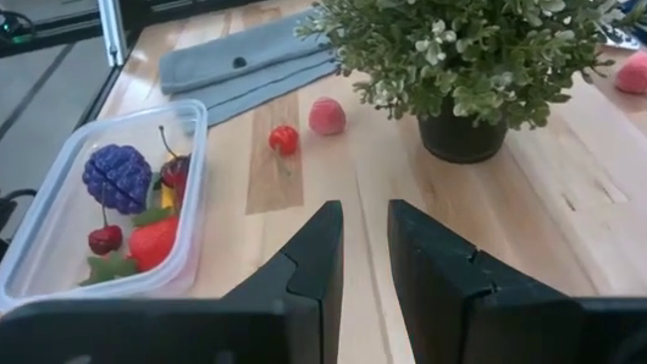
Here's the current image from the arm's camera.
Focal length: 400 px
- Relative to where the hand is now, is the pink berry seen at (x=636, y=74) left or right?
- right
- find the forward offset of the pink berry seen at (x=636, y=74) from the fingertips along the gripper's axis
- about 8.9 inches
